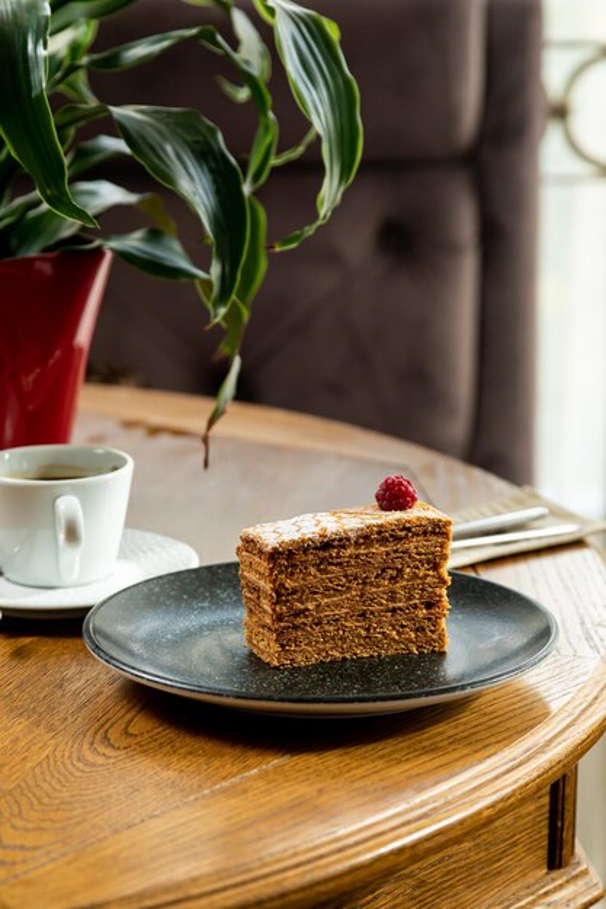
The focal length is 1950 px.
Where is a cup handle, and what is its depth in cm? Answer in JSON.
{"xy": [69, 536], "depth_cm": 104.2}
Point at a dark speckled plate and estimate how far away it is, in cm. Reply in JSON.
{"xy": [231, 675], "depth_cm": 91.7}
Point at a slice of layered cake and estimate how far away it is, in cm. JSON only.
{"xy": [348, 581], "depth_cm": 94.9}
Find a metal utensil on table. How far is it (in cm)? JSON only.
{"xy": [516, 536], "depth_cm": 115.8}
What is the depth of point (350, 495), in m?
1.317
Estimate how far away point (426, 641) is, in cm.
95.0
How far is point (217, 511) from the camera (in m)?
1.281
